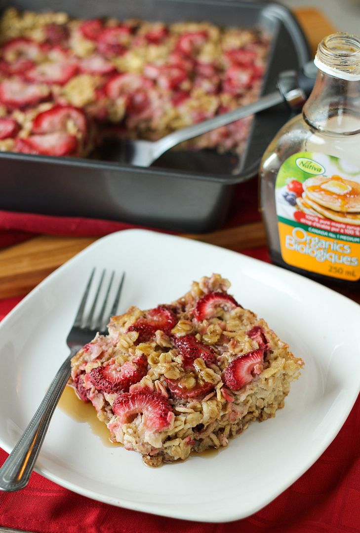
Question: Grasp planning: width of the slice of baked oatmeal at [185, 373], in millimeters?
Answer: 68 millimeters, roughly.

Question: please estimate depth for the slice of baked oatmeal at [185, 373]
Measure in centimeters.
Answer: Its depth is about 41.4 centimeters.

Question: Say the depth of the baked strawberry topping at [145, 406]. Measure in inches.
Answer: The depth is 15.7 inches.

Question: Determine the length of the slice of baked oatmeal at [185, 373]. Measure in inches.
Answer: It measures roughly 3.9 inches.

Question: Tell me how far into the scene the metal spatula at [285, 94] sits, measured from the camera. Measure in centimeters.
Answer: Looks like 55.8 centimeters.

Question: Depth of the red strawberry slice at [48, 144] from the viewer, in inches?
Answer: 22.0 inches from the camera.

